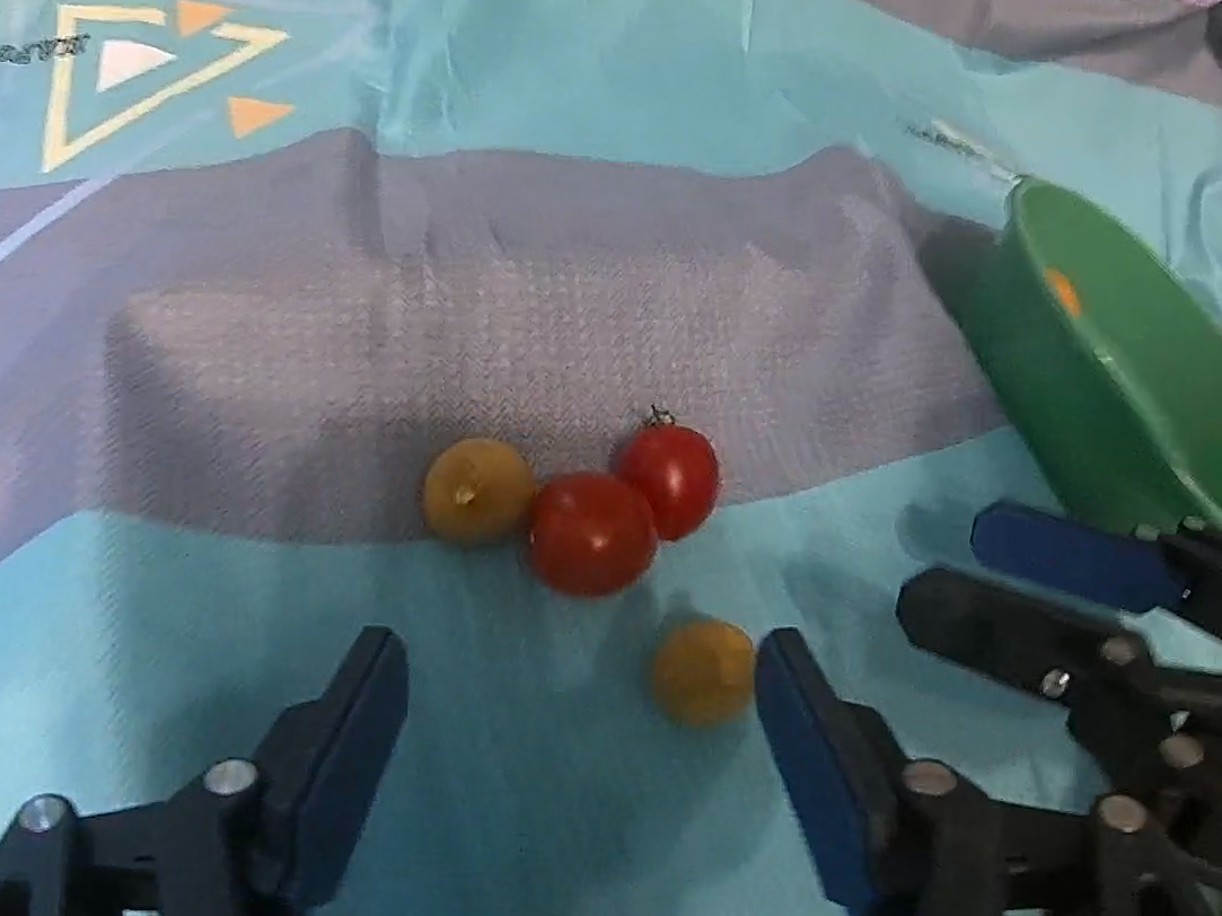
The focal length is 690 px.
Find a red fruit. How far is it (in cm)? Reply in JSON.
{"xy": [592, 539], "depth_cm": 15.8}
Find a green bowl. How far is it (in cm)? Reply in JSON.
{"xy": [1132, 403], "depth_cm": 17.0}
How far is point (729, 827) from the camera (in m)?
0.149
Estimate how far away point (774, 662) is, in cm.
10.4
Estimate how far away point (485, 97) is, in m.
0.274
